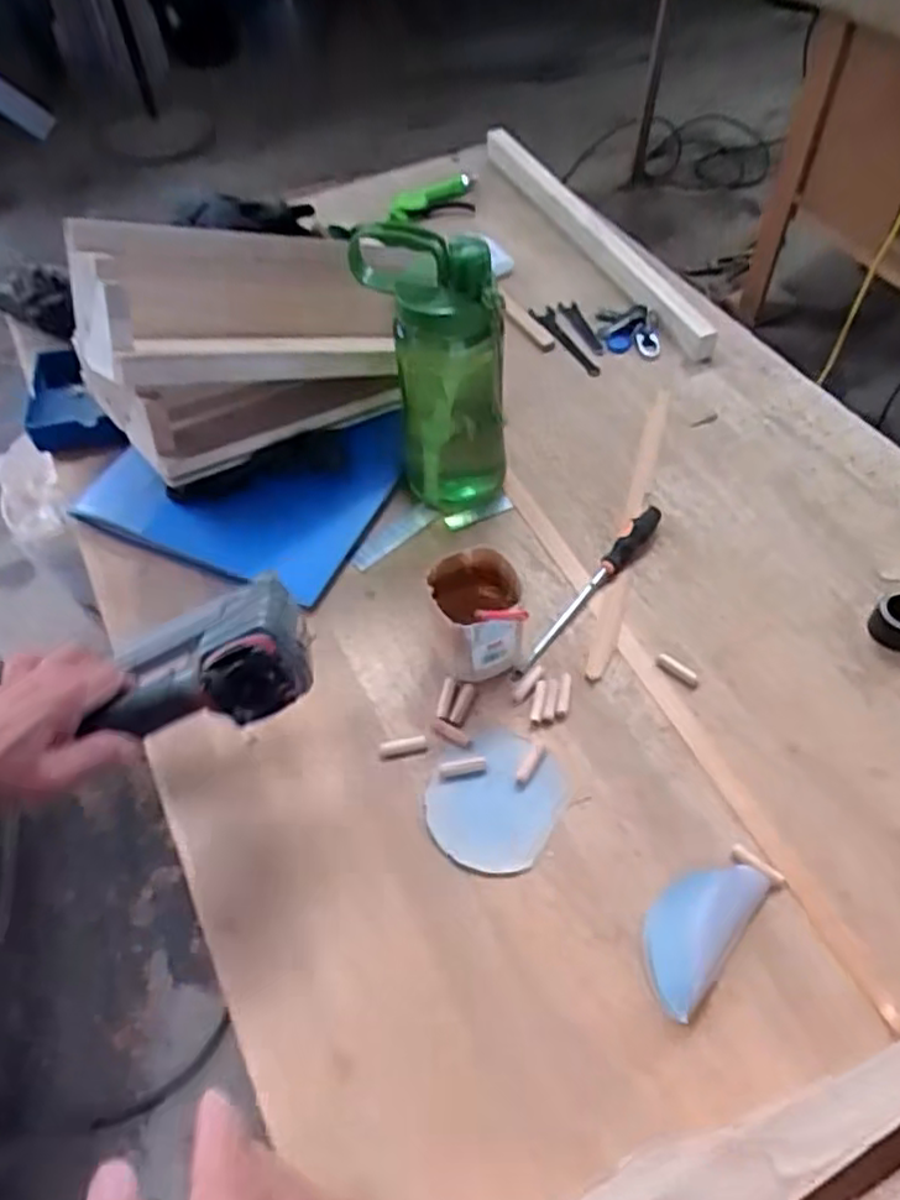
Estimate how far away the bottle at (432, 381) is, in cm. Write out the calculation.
Opposite edges: (409, 223), (481, 512)
Actual span across the line of sight ≈ 28.4 cm
Span in the image = √((481 - 409)² + (512 - 223)²) = 298 px
Focal length ≈ 800 px
Distance = focal length · actual span / span in the image = 800 · 28.4 / 298 = 76.2 cm
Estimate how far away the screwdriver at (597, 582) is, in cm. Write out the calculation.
Opposite edges: (659, 510), (518, 674)
Actual span across the line of sight ≈ 20.5 cm
Span in the image = √((659 - 518)² + (674 - 510)²) = 216 px
Distance = focal length · actual span / span in the image = 800 · 20.5 / 216 = 75.9 cm
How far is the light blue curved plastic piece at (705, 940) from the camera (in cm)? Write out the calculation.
Opposite edges: (756, 868), (667, 1015)
Actual span across the line of sight ≈ 12.3 cm
Span in the image = √((756 - 667)² + (1015 - 868)²) = 172 px
Distance = focal length · actual span / span in the image = 800 · 12.3 / 172 = 57.2 cm
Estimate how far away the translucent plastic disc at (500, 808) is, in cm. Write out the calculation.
Opposite edges: (494, 731), (494, 876)
Actual span across the line of sight ≈ 11.8 cm
Span in the image = 876 - 731 = 145 px
Distance = focal length · actual span / span in the image = 800 · 11.8 / 145 = 65.1 cm
